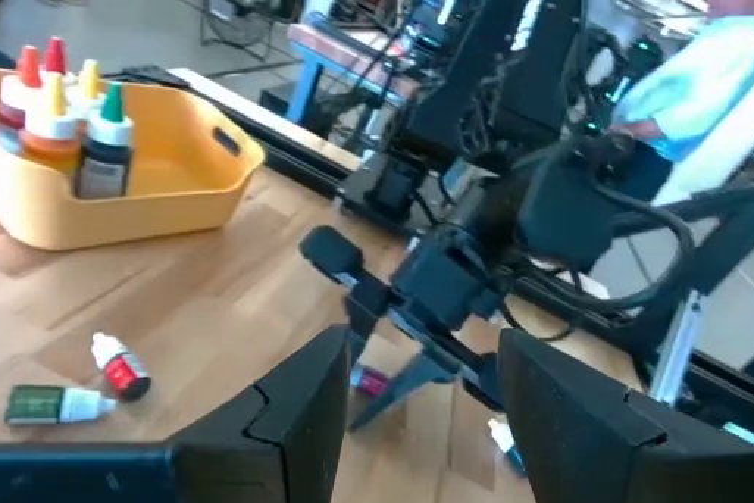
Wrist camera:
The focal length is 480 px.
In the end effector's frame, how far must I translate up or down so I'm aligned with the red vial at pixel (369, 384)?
Down 14.7 cm

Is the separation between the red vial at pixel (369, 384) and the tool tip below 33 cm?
Yep

